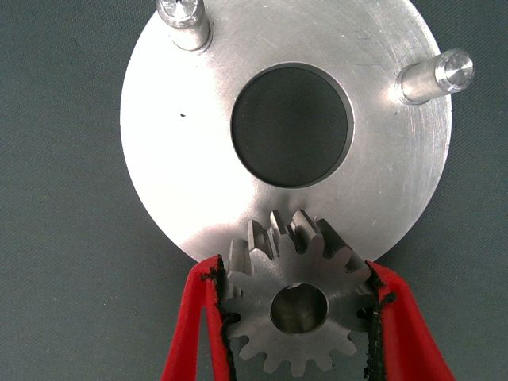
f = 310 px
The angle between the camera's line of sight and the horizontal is 81°.
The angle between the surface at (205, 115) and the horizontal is 2°.
